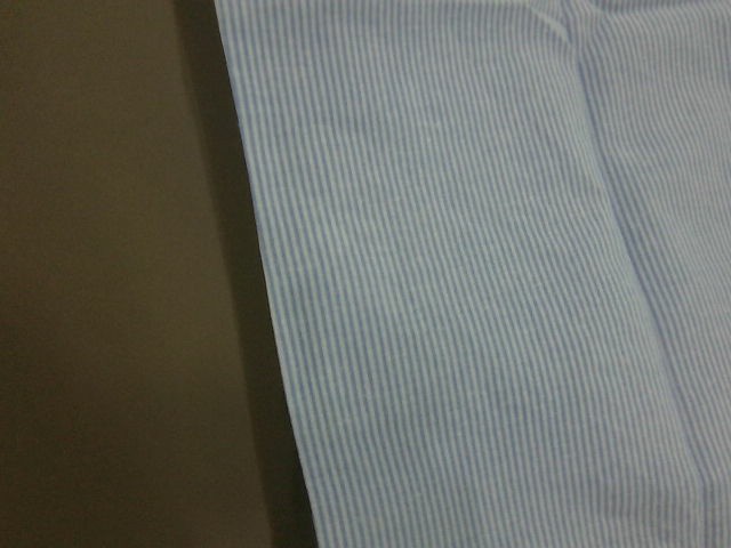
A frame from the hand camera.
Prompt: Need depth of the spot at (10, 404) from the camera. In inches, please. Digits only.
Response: 6.5

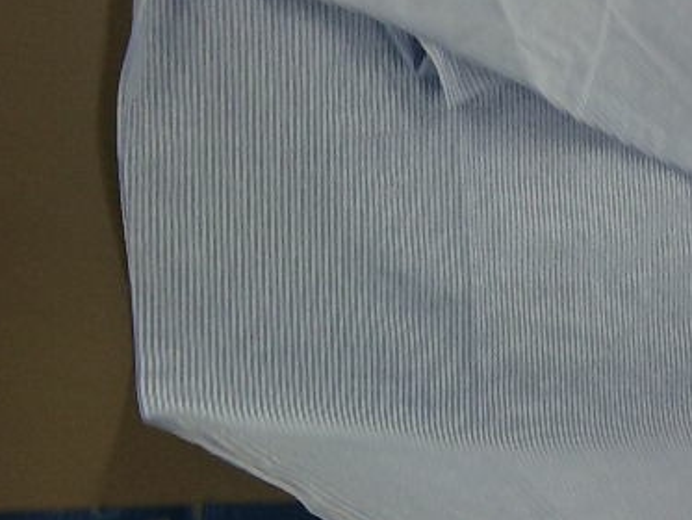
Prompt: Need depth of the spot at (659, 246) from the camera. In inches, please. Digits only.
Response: 13.8

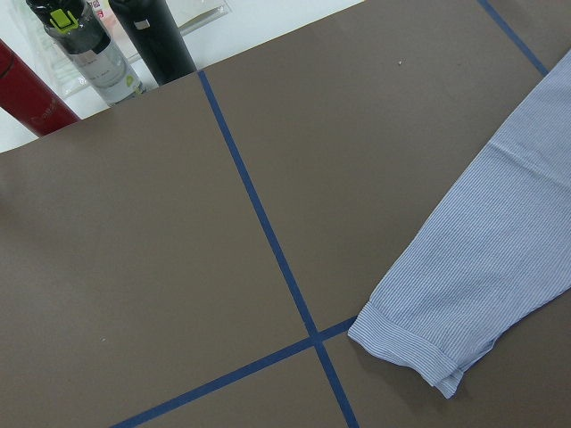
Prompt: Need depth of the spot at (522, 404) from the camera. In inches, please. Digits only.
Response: 15.7

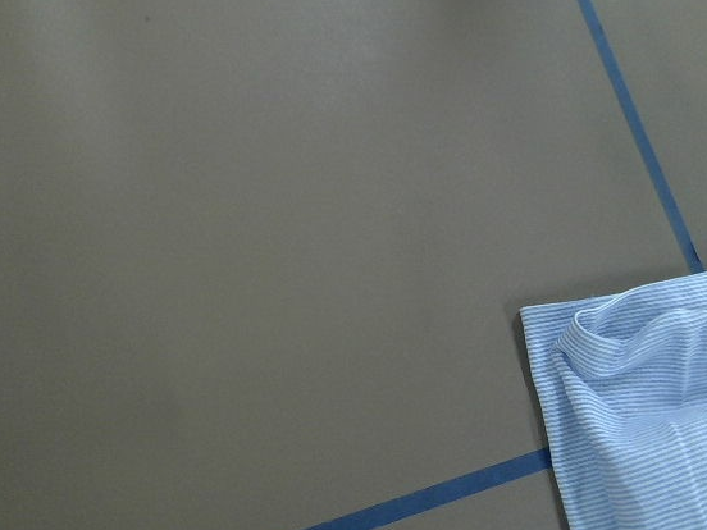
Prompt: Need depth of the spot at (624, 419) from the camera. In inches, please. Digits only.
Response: 12.3

